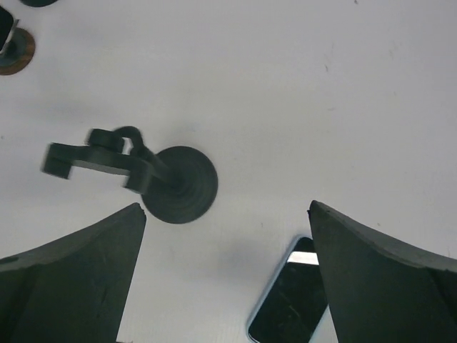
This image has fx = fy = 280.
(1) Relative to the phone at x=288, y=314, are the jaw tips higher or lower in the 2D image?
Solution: Higher
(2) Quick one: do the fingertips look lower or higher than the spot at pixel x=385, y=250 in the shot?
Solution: Higher
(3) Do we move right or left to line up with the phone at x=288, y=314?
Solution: Right
